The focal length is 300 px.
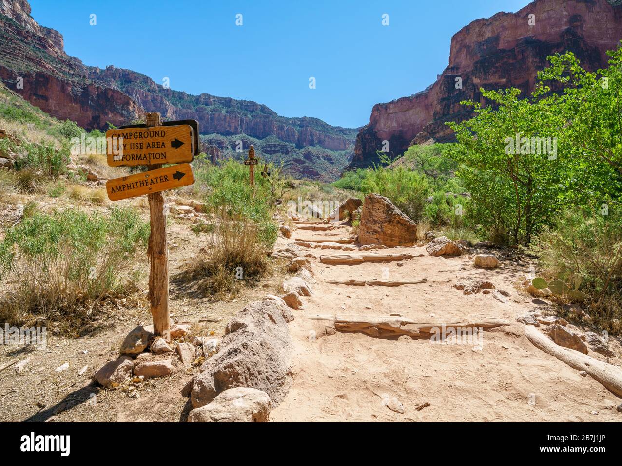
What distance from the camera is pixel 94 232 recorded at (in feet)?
11.8

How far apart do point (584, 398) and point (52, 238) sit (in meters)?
4.99

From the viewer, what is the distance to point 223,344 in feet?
8.05

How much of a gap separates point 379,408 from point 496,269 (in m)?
3.95

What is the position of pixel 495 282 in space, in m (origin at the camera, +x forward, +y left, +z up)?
(4.31, -2.69, -0.72)

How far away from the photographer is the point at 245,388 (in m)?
1.81

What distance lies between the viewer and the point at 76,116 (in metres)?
50.6

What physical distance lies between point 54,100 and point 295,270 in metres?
61.6

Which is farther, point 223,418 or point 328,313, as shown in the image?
point 328,313

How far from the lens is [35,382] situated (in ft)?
7.51

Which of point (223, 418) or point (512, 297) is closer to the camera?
point (223, 418)

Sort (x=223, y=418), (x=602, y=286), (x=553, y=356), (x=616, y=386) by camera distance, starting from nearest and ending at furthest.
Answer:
(x=223, y=418), (x=616, y=386), (x=553, y=356), (x=602, y=286)

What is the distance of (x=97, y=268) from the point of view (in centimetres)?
350

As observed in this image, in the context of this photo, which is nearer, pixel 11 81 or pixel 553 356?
pixel 553 356

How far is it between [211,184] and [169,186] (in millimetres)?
8193

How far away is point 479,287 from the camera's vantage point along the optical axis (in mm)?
4121

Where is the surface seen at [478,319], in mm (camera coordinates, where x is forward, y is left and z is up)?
(3239, -1837, -947)

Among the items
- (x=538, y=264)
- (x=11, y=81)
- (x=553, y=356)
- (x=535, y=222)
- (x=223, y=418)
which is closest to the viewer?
(x=223, y=418)

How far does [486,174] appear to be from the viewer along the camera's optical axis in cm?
666

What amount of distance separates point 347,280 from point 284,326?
204 centimetres

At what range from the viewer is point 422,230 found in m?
8.06

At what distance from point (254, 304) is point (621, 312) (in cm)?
384

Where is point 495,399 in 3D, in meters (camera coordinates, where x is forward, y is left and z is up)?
(2.12, -1.32, -1.19)
